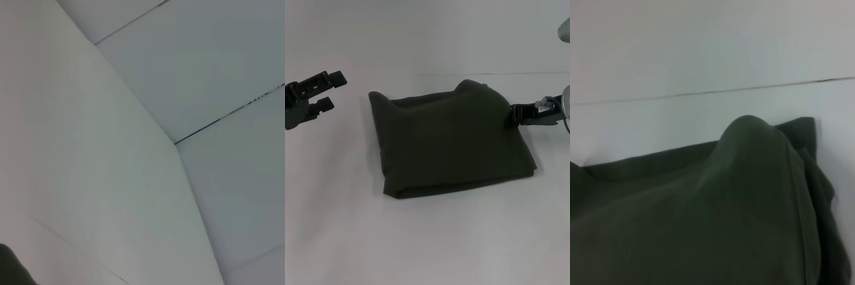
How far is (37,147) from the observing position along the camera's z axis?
52.9 centimetres

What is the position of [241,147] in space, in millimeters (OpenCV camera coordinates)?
(234, 12, 1143)

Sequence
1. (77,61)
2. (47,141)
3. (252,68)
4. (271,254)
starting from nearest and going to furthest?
(47,141) → (77,61) → (271,254) → (252,68)

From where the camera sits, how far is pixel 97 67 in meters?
0.937

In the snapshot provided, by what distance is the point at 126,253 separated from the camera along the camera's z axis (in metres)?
0.600

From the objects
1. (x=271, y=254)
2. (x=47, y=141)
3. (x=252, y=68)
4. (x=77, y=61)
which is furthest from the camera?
(x=252, y=68)

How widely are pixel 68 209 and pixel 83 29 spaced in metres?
0.537

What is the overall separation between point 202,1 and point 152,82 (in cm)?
21.7

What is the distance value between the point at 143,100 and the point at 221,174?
0.252 m

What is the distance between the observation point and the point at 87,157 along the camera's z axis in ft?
2.129

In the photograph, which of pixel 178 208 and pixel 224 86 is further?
pixel 224 86

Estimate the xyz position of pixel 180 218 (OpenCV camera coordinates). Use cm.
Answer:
(7.3, 14.7, 92.8)

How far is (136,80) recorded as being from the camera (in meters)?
1.081

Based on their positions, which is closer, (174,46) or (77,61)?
(77,61)

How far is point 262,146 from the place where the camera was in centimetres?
111.0

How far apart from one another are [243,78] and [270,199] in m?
0.292

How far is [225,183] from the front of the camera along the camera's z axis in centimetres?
111.7

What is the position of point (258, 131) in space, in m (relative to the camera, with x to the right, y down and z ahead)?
(0.275, -0.028, 1.140)

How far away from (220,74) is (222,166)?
219 millimetres

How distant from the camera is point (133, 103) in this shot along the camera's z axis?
3.461 ft

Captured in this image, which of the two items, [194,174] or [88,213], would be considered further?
[194,174]

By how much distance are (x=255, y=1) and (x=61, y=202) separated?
66.3cm

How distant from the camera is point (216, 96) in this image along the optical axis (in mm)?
1153
